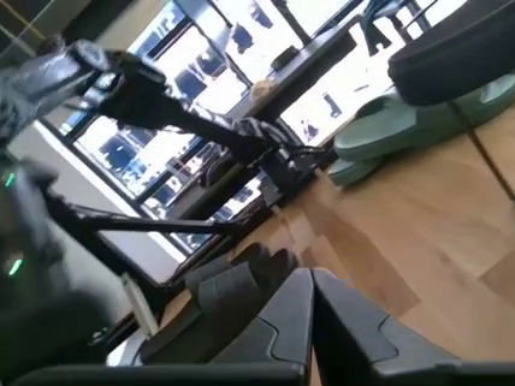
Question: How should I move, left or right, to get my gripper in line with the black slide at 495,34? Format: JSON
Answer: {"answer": "right"}

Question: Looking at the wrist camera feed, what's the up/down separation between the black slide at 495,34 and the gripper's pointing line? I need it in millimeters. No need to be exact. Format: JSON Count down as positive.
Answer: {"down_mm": -71}

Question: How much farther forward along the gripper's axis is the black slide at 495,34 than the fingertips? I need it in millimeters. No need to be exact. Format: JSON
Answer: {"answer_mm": 88}

